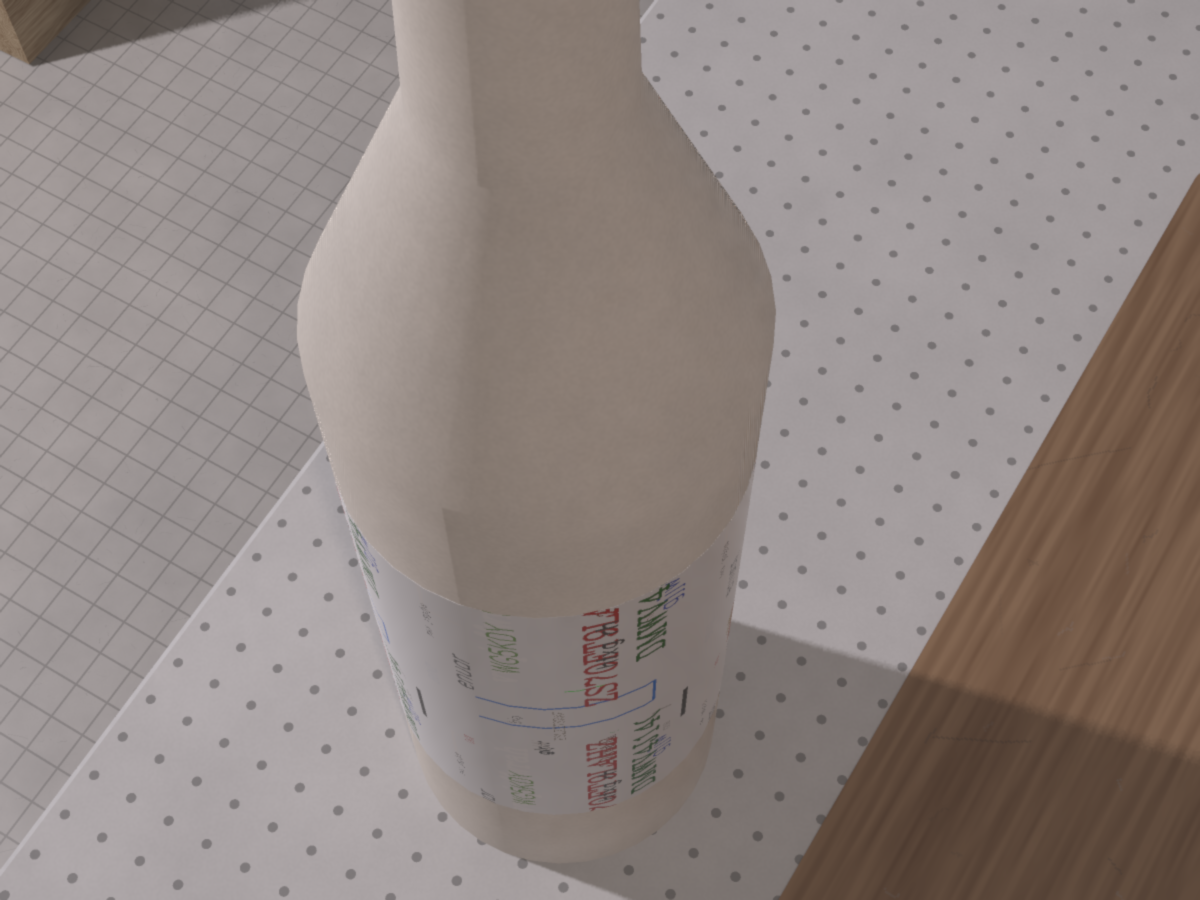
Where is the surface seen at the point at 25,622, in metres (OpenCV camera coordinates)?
(-0.429, 0.129, 1.294)

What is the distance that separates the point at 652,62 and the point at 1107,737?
0.25m

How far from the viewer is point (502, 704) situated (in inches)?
12.87

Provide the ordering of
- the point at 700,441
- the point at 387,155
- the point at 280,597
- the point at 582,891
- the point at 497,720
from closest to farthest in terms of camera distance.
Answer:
1. the point at 387,155
2. the point at 700,441
3. the point at 497,720
4. the point at 582,891
5. the point at 280,597

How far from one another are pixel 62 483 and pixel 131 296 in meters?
0.18

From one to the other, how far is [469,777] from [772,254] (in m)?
0.20

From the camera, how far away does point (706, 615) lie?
0.32 meters

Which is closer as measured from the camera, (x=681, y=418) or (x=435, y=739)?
(x=681, y=418)

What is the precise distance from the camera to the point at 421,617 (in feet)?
1.00

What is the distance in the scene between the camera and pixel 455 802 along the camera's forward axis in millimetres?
407

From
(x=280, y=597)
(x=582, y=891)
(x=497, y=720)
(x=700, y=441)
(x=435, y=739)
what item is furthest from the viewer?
(x=280, y=597)

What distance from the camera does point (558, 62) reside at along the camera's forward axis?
0.20 m

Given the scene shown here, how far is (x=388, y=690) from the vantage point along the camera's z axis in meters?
0.44

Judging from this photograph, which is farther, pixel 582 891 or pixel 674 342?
pixel 582 891

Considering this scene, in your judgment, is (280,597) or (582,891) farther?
(280,597)

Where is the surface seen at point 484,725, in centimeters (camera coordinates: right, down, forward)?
(-2.3, 5.4, 34.1)

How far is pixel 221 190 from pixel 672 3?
1.00m

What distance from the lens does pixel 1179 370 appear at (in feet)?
1.59

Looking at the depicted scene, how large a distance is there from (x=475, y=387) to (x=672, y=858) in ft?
0.69

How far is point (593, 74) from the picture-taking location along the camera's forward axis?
20.9 centimetres

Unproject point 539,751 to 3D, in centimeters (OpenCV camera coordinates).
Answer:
(-1.2, 6.1, 34.8)

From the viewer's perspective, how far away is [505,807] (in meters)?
0.39

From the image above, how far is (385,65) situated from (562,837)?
1245 mm
